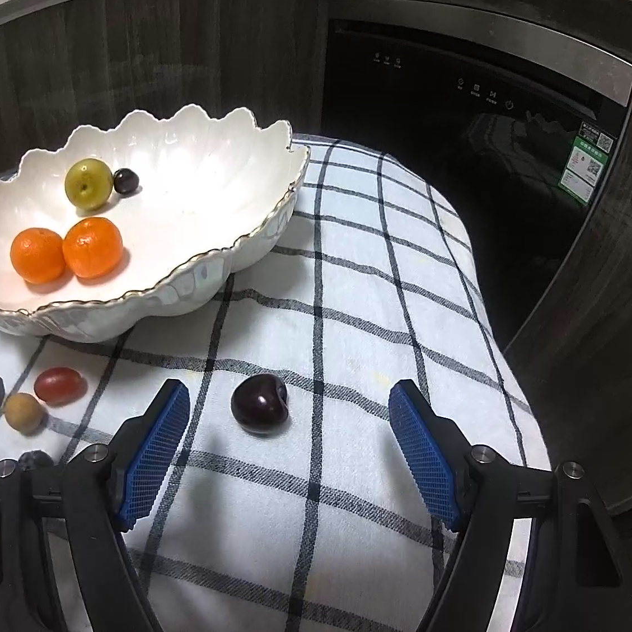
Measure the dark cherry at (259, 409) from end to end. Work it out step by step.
True span: about 2.7 cm
Opposite edges: (256, 375), (262, 434)
Span in pixels = sqrt((262 - 256)^2 + (434 - 375)^2) = 59 px
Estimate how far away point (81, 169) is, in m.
0.253
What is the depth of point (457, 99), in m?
0.387
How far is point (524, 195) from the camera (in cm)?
34.7
